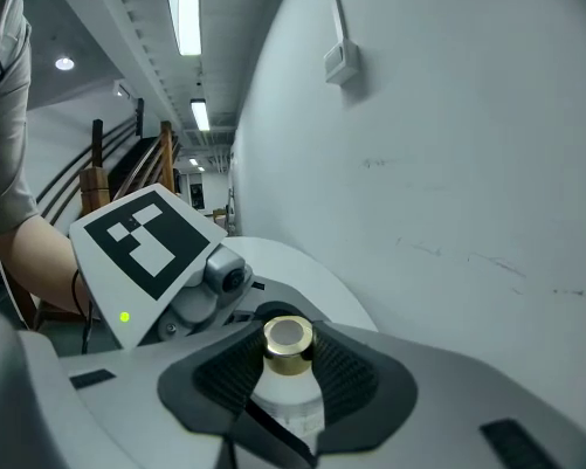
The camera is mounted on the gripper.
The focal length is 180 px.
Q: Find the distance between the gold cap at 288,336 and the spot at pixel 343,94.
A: approximately 20.5 in
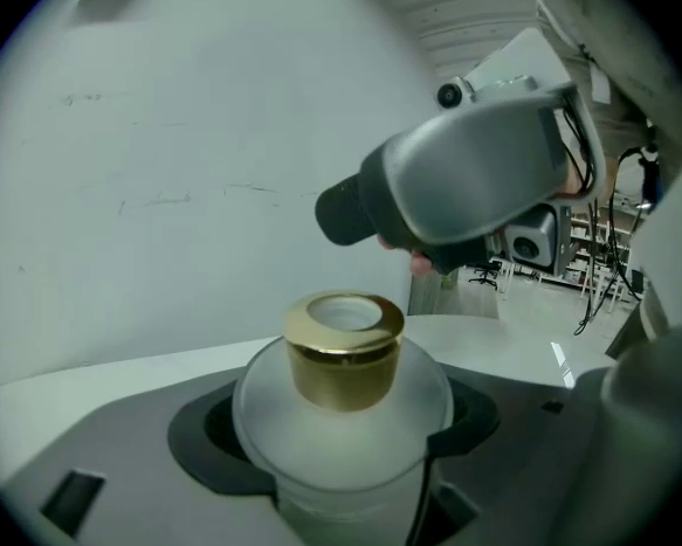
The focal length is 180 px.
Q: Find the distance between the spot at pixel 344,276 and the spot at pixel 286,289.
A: approximately 6.2 in
